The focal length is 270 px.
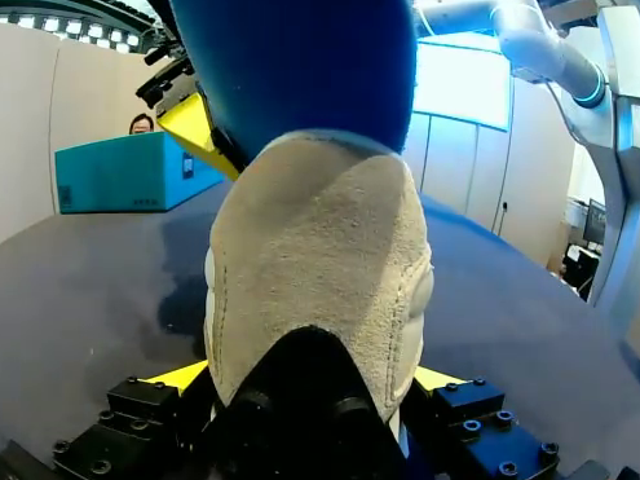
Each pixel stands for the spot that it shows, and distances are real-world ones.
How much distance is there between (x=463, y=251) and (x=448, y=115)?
57.97 inches

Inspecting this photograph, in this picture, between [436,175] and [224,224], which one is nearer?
[224,224]

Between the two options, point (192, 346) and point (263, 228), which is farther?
point (192, 346)

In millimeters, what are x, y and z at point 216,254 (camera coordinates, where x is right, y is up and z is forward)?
(-29, -4, 72)

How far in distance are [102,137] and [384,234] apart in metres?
2.692

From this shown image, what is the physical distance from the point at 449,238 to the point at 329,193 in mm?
412

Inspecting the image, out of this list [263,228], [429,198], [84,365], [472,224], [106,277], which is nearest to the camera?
[263,228]

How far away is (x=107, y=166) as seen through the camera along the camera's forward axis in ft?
1.217

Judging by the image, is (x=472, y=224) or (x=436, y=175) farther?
(x=436, y=175)

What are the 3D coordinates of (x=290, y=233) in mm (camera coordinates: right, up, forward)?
(-7, 2, 68)

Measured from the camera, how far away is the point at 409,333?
72mm

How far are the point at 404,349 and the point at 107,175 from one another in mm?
533

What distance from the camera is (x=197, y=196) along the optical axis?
1.789 ft

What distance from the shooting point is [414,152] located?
6.927 ft

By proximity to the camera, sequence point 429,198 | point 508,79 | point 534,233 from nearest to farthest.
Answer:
point 429,198 → point 508,79 → point 534,233

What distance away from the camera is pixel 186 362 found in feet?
0.437

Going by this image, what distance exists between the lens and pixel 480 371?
14.5cm

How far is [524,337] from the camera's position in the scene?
0.179m

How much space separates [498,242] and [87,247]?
670 millimetres

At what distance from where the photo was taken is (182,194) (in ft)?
1.564

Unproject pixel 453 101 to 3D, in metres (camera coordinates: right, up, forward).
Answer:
(0.832, 0.877, 1.407)

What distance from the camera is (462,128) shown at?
188.6cm

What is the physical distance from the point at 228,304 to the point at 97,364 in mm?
129
